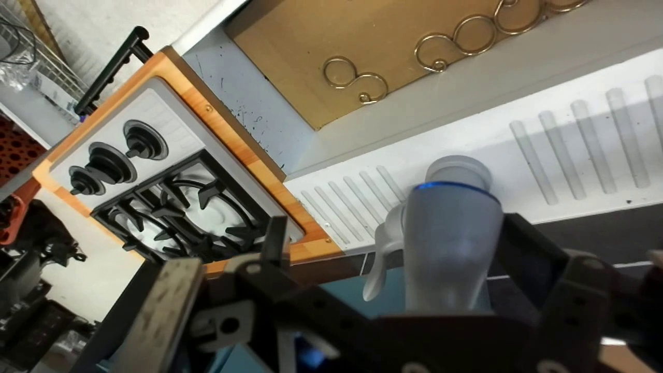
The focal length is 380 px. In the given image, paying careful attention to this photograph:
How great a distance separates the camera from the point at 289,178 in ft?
1.259

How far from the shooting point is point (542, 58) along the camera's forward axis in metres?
0.259

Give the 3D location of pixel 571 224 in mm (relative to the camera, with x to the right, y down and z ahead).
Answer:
(181, 28, 286)

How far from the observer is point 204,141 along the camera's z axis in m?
0.356

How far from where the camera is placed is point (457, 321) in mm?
95

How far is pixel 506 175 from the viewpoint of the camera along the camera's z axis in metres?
0.285

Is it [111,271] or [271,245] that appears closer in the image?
[271,245]

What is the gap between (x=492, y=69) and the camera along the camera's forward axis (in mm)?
292

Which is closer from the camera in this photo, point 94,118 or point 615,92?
point 615,92

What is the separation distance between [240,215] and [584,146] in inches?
11.91

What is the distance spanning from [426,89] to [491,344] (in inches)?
11.29

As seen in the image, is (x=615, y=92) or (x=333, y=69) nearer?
(x=615, y=92)

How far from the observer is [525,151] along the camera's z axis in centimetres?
26.5

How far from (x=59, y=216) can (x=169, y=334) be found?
7.841ft

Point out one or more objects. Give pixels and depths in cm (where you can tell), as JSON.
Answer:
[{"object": "cooktop", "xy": [178, 171], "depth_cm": 38.1}, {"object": "spout", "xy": [452, 235]}]

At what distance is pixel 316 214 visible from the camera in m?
0.403

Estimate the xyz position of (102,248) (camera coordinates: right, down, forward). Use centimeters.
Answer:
(-125.4, 33.8, 209.2)

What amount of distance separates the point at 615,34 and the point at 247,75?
0.300 m
